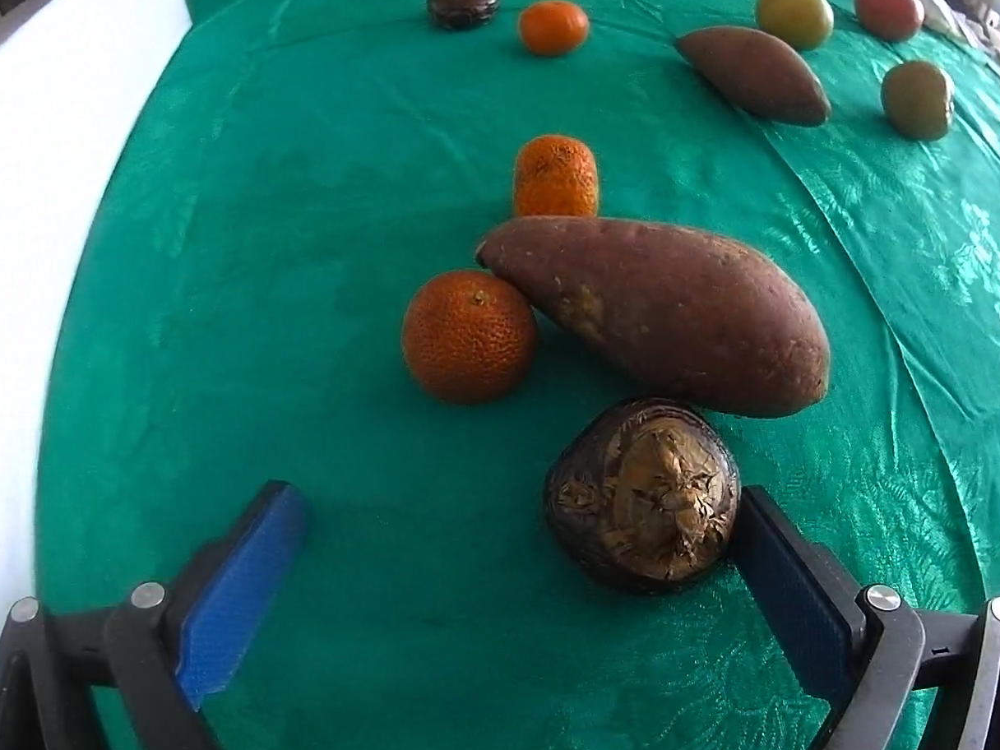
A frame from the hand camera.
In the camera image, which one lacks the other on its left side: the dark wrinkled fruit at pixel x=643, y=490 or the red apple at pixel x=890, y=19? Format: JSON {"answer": "the dark wrinkled fruit"}
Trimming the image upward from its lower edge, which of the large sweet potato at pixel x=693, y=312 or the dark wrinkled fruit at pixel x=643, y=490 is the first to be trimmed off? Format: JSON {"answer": "the dark wrinkled fruit"}
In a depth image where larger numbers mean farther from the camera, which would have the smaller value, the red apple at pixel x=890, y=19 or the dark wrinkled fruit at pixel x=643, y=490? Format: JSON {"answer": "the dark wrinkled fruit"}
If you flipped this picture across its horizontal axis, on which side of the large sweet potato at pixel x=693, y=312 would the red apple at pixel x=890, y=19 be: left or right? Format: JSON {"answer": "right"}
